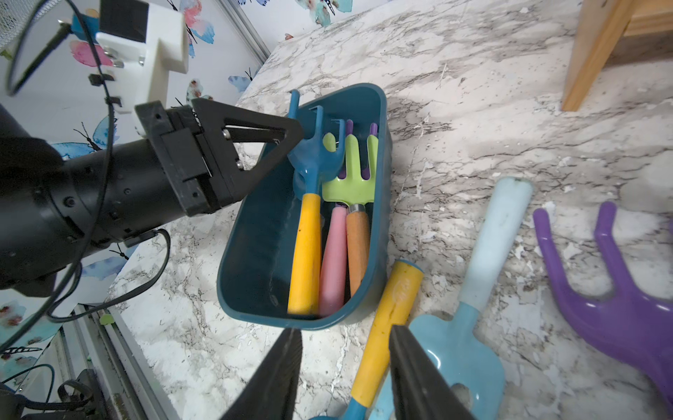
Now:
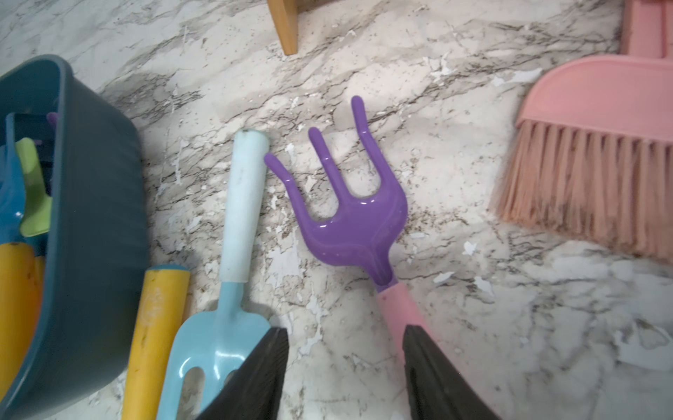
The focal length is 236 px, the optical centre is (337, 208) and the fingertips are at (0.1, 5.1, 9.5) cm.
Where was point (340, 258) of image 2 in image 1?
[607, 347]
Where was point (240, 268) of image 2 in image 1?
[485, 300]
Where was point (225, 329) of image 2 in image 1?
[459, 346]
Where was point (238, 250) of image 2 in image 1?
[488, 284]
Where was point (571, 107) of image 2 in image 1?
out of view
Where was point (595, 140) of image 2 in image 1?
out of view
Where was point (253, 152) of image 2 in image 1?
[521, 202]
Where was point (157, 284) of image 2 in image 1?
[408, 276]
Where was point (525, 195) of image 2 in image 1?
out of view
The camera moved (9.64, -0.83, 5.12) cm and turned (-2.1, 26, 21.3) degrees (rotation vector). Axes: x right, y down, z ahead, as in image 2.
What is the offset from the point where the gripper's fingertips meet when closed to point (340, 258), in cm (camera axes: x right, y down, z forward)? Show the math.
Match in image 1: (607, 347)
Lens distortion: small
Corrected for the turn = (607, 347) rotated by (2.1, -26, -21.3) degrees = (454, 238)
Parallax in x = 454 - 340 = 114 px
Pixels from centre = 454 - 337 = 117 px
Depth = (focal length * move right - pixels from centre * move ahead) / parallax = (236 * 9.64 - 117 * 5.12) / 114 = (2275.04 - 599.04) / 114 = 1676 / 114 = 14.7 cm
Right of the camera ~ 0.1 cm
Down from the camera ~ 2.9 cm
From the fingertips = (right, down, depth) - fingertips = (0.1, 2.9, 14.7) - (0.1, 5.1, 9.5) = (0.0, -2.2, 5.2) cm
Between the fingers? no
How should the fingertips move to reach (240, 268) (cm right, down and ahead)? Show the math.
Match in image 1: (485, 300)
Lens distortion: small
Corrected for the turn = (485, 300) rotated by (2.1, -26, -21.3) degrees = (380, 244)
Parallax in x = 380 - 240 = 140 px
Pixels from centre = 380 - 337 = 43 px
Depth = (focal length * move right - pixels from centre * move ahead) / parallax = (236 * 9.64 - 43 * 5.12) / 140 = (2275.04 - 220.16) / 140 = 2054.88 / 140 = 14.7 cm
Right of the camera ~ -6.1 cm
Down from the camera ~ 3.5 cm
From the fingertips = (right, down, depth) - fingertips = (-6.1, 3.5, 14.7) - (0.1, 5.1, 9.5) = (-6.2, -1.6, 5.2) cm
Between the fingers? no
